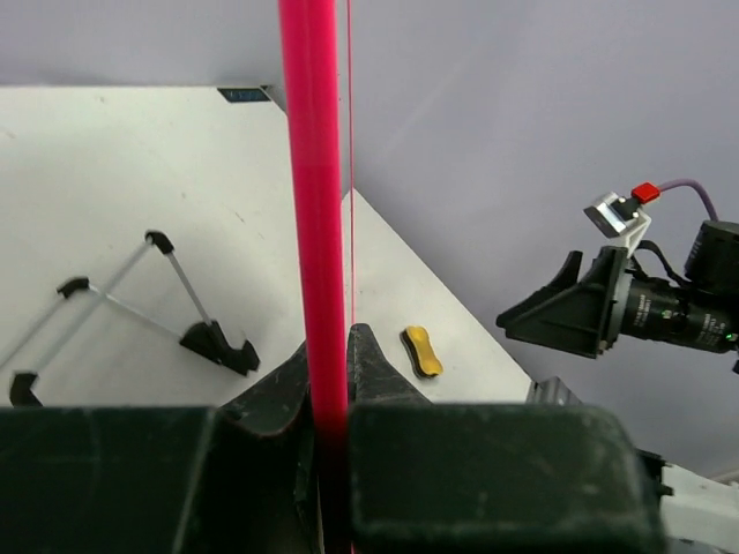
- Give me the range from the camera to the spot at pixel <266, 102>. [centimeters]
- 78.7 cm
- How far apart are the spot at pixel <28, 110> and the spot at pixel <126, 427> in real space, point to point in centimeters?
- 57.3 cm
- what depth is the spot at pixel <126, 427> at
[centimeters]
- 3.4 cm
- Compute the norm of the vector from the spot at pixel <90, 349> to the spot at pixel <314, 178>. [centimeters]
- 37.5 cm
